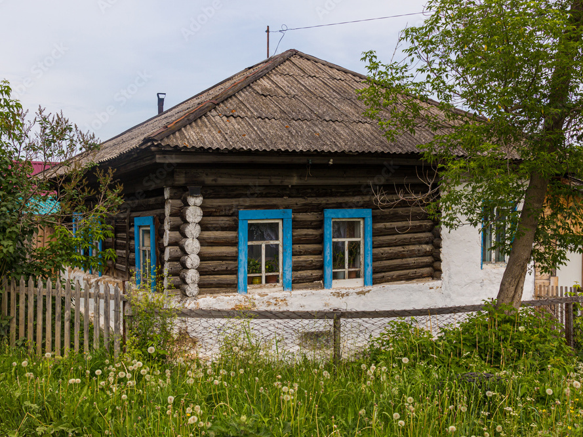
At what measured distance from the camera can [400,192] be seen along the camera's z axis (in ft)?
27.4

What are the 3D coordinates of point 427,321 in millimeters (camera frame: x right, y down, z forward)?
(2290, 1729, 7989)

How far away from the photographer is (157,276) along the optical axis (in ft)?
23.8

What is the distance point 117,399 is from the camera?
369 centimetres

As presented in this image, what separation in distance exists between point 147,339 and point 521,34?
511cm

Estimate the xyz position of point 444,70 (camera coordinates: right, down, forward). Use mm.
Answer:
(1896, -1832, 5882)

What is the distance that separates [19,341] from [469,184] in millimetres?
5544

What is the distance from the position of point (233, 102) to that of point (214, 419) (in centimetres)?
553

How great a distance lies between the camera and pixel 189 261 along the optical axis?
6776 mm

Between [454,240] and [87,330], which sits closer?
[87,330]

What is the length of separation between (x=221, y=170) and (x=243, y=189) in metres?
0.50

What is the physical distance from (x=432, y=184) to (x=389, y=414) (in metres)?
6.06

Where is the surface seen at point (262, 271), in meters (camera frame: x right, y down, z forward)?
(-0.46, 0.84, 7.47)

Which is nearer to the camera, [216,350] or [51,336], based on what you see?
[51,336]

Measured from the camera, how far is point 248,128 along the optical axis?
7.07 m

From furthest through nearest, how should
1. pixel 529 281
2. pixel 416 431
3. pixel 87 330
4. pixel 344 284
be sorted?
1. pixel 529 281
2. pixel 344 284
3. pixel 87 330
4. pixel 416 431

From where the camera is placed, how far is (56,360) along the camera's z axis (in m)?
4.80

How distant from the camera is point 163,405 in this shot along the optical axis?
362 centimetres

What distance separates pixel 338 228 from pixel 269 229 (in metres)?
1.31

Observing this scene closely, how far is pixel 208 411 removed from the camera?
11.5ft

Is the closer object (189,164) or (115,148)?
(189,164)

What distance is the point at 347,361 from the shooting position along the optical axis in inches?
202

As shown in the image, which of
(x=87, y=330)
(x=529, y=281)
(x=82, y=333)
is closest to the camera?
(x=87, y=330)
